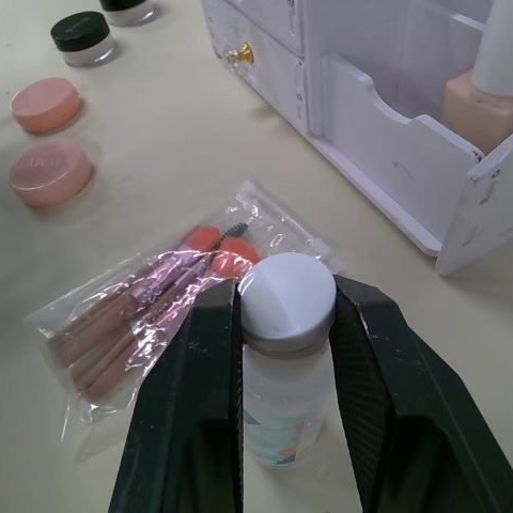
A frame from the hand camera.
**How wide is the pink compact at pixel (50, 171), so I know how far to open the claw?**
A gripper closing on the pink compact at pixel (50, 171) needs an opening of about 49 mm.

